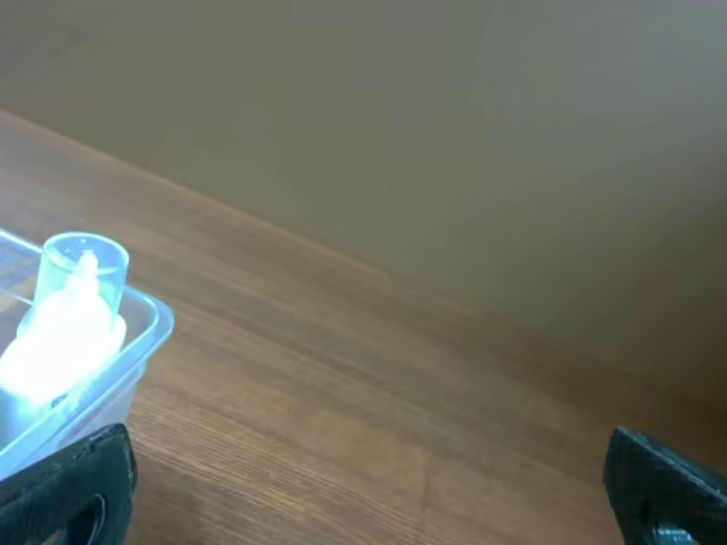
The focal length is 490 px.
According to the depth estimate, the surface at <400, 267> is 62 cm from the camera.
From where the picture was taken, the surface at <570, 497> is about 39 cm away.
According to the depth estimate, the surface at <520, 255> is 59 cm from the camera.
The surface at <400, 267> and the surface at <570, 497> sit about 32 cm from each other.
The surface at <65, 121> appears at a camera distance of 62 cm.
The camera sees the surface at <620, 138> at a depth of 52 cm.
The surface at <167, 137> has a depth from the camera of 60 cm.
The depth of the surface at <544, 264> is 59 cm.
